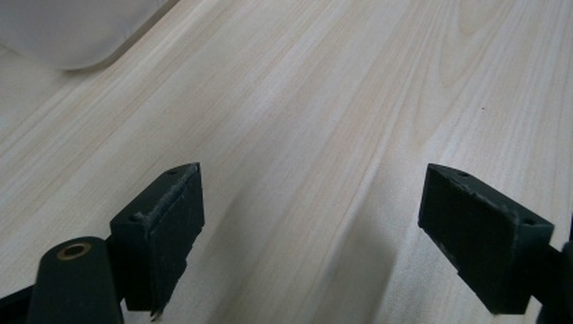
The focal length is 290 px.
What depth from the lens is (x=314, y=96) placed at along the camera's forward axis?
0.14m

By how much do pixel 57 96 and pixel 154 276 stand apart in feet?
0.40

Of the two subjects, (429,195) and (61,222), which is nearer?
(429,195)

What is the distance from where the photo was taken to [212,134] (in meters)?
0.13

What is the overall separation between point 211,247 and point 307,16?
135 millimetres

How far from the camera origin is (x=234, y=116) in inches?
5.38

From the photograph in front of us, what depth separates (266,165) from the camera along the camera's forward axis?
0.13 metres

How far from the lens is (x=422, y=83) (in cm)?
15.1

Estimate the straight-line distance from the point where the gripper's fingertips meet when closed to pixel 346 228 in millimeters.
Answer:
24

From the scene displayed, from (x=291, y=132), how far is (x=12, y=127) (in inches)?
4.83

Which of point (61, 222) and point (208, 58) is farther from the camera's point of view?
point (208, 58)

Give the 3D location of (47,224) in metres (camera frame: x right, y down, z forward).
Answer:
(-0.092, 0.024, 0.112)

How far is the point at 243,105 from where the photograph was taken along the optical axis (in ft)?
0.46

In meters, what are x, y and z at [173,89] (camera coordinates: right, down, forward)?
(-0.054, -0.035, 0.141)

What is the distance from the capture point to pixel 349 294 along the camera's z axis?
0.352 feet

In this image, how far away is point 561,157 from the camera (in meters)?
0.14

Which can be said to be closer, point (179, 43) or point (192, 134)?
point (192, 134)

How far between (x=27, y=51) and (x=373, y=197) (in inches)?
6.50

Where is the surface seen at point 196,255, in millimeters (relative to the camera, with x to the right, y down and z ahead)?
(-34, 35, 110)

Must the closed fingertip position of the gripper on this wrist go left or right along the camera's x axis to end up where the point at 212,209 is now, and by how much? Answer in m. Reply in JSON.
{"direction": "left", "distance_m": 0.039}

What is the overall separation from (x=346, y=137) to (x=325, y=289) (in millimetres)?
66

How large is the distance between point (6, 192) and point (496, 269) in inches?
6.62

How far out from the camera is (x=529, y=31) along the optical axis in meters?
0.17

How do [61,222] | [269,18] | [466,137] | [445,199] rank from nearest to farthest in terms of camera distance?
[445,199] < [61,222] < [466,137] < [269,18]

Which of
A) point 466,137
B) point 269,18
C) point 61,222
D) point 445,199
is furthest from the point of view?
point 269,18

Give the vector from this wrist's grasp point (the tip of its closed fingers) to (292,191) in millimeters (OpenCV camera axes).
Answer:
(-7, 5, 10)

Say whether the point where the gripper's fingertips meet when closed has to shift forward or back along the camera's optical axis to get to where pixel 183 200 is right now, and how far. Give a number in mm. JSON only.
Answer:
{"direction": "back", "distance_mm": 36}
